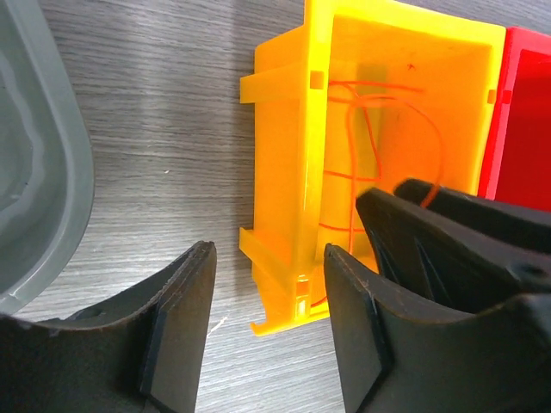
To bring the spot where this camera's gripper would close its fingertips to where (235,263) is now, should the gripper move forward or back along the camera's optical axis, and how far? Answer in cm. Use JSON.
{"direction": "forward", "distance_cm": 7.3}

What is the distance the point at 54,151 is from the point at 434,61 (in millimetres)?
208

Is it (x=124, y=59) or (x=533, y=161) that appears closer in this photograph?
(x=124, y=59)

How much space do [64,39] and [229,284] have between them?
0.162m

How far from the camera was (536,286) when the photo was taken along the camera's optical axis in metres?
0.099

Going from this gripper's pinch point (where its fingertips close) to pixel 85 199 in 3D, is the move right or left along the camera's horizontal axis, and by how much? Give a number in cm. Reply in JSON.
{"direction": "left", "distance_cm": 6.5}

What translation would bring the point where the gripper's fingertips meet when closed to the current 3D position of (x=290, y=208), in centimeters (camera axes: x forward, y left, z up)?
(0.9, -1.0, 1.8)

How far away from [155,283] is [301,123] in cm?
8.1

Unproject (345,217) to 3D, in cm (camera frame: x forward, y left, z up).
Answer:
(25.1, -5.1, -0.7)

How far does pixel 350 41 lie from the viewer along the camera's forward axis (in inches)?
6.66

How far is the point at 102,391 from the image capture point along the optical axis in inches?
2.25

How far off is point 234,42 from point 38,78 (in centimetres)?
11.1

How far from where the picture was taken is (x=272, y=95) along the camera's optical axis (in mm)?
162

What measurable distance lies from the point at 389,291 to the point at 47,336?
0.074 m

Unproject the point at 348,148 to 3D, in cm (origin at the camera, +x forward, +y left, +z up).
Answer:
(23.7, -5.0, 4.2)

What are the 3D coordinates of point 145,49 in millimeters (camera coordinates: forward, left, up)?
(172, 67, 82)

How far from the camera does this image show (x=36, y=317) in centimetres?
17.8

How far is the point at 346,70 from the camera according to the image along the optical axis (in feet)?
0.719

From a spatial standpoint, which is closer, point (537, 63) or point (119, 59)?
point (119, 59)

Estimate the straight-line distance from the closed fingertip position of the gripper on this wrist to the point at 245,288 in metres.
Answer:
0.090

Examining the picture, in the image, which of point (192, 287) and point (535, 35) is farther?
point (535, 35)

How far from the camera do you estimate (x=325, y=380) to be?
28.5cm

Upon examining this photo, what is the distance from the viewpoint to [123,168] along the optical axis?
0.180m

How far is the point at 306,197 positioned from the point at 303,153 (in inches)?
0.71

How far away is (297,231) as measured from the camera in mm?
145

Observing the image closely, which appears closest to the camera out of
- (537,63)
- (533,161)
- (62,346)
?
(62,346)

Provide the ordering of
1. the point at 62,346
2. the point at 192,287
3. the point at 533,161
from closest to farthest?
the point at 62,346 < the point at 192,287 < the point at 533,161
